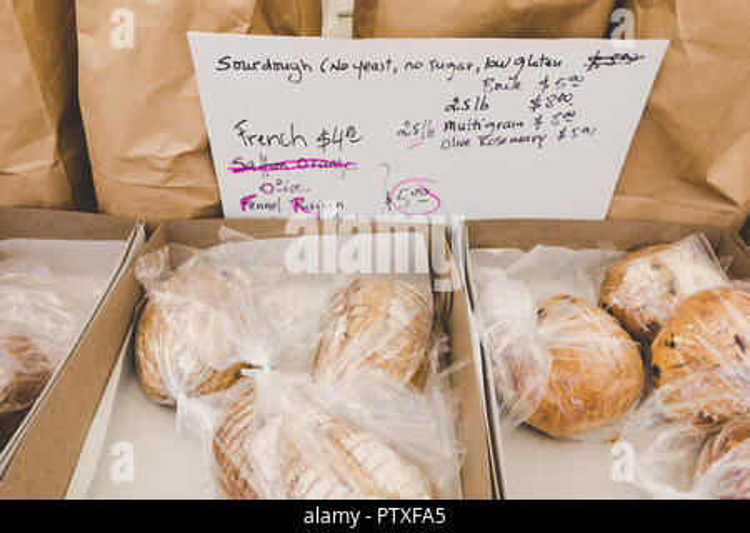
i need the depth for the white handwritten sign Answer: approximately 0.645m
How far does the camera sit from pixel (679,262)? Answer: approximately 0.642m
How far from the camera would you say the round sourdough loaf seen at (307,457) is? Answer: approximately 0.500m
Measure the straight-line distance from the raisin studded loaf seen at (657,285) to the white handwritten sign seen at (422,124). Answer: approximately 0.274m
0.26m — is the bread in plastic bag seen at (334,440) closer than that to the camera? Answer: no
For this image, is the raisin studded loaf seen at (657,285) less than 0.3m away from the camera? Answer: no
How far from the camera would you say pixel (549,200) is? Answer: approximately 0.701m
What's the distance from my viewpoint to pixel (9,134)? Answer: approximately 0.632m
